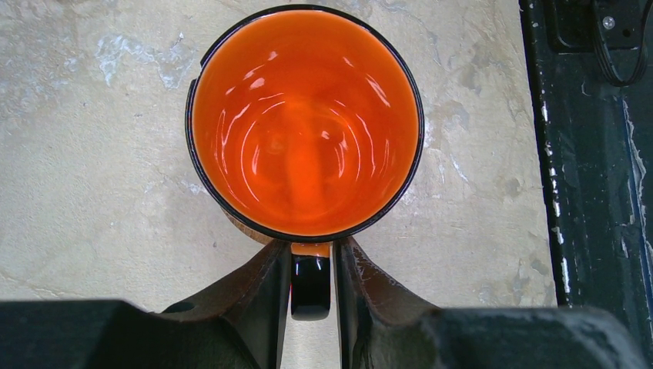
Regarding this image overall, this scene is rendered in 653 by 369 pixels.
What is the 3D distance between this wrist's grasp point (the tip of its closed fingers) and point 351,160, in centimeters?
4.6

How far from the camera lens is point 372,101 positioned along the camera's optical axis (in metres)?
0.15

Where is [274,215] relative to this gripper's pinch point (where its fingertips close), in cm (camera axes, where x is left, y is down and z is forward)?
(1.9, -1.2, 0.9)

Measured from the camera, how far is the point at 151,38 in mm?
208

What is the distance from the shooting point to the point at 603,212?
233 millimetres

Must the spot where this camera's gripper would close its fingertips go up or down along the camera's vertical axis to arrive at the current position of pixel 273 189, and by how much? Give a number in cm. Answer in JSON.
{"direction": "up", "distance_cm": 2.4}

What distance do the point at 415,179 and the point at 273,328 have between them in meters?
0.15

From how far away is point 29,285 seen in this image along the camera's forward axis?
0.18 metres

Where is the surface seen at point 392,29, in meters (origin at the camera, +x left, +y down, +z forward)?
(-0.043, -0.111, 0.230)

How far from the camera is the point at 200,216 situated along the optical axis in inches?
7.92

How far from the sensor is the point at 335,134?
6.58 inches

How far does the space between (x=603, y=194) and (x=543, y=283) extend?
0.258ft

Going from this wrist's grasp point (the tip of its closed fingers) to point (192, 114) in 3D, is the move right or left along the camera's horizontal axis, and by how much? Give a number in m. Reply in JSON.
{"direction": "left", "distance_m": 0.040}

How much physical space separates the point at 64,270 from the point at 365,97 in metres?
0.20

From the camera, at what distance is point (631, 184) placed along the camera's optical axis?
0.779ft

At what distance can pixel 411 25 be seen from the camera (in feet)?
0.76

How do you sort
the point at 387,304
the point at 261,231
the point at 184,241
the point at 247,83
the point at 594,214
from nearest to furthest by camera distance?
the point at 387,304 < the point at 261,231 < the point at 247,83 < the point at 184,241 < the point at 594,214

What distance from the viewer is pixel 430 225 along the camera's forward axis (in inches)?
8.64

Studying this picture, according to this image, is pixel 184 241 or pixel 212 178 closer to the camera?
pixel 212 178

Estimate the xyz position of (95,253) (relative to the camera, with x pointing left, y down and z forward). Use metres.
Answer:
(0.138, 0.038, 0.191)

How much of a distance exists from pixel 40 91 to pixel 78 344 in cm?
23.6

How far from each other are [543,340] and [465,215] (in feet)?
0.67

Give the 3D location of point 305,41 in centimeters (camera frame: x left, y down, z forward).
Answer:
(1.1, -6.0, 13.6)

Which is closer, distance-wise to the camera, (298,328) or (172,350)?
(172,350)

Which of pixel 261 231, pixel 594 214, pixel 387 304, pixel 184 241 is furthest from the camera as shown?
pixel 594 214

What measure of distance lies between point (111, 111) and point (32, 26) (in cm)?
6.9

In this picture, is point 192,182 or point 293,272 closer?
point 293,272
